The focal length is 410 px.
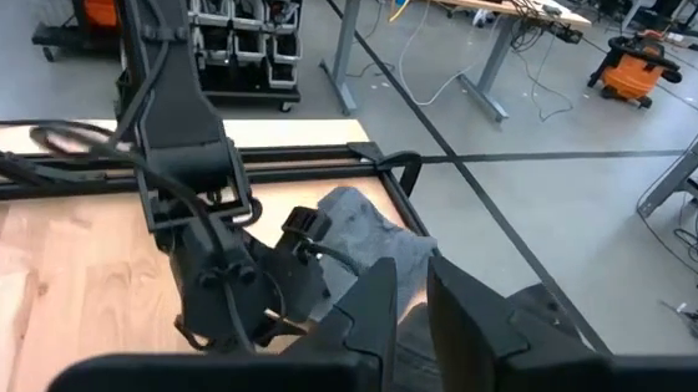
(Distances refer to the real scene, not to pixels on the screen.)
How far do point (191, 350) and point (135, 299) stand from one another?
0.099 metres

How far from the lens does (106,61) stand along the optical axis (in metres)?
2.473

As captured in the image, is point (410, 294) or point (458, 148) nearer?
point (410, 294)

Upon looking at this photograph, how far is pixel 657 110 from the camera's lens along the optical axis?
3.996 metres

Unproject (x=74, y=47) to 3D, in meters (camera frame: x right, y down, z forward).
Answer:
(-1.611, -0.871, 2.433)

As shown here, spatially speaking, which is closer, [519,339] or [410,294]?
[519,339]

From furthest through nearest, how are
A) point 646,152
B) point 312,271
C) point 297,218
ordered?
point 646,152
point 297,218
point 312,271

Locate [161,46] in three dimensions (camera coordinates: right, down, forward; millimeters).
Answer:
(-140, -112, 309)

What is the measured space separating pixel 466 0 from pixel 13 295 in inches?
101.45

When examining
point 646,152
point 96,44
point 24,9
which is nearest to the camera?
point 96,44

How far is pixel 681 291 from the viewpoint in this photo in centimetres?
198.5

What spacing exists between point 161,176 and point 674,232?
10.028 feet

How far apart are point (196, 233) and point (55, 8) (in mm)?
3295

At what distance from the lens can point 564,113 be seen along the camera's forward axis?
345.7 cm

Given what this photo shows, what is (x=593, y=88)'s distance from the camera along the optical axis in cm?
406.5

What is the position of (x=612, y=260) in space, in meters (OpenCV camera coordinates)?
(1.437, 0.352, 2.081)

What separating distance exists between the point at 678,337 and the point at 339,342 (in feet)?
7.753

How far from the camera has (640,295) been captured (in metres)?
1.914

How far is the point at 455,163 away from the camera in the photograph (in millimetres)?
2491

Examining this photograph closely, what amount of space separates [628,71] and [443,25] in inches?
78.58

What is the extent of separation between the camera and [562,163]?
2773 mm

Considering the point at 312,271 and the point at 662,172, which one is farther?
the point at 662,172

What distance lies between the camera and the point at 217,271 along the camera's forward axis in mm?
281
